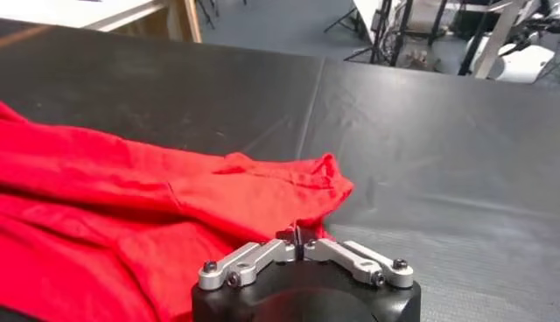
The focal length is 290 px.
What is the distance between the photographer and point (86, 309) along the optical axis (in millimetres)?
210

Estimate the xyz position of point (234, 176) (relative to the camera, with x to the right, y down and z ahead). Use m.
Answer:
(-0.046, 0.010, 0.282)

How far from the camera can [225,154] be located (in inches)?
13.90

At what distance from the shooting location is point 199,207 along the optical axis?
0.25 meters

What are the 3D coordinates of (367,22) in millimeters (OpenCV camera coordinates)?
(826, -1397, 2788)

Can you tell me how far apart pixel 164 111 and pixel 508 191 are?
45.0 centimetres

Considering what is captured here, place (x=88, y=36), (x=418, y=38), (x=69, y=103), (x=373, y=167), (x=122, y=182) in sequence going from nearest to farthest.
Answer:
(x=122, y=182)
(x=373, y=167)
(x=69, y=103)
(x=88, y=36)
(x=418, y=38)

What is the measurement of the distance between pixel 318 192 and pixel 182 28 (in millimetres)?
1208

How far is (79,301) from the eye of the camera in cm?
21.3

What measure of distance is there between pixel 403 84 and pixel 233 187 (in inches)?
14.73

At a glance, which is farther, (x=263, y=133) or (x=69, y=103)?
(x=69, y=103)

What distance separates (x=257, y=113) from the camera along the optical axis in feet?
1.38

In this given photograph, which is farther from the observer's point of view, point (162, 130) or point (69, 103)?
point (69, 103)

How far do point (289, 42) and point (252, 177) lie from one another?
2932 millimetres

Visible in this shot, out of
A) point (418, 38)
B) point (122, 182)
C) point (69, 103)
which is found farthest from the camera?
point (418, 38)

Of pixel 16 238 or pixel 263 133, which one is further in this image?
pixel 263 133

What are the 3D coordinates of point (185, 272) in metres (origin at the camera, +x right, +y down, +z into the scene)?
(-0.084, 0.092, 0.248)

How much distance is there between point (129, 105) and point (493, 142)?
1.701 ft

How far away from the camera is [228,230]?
10.16 inches

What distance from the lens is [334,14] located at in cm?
366.7

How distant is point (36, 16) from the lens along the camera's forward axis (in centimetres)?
76.9

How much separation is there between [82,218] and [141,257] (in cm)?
7.9

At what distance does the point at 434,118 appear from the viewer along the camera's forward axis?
16.42 inches
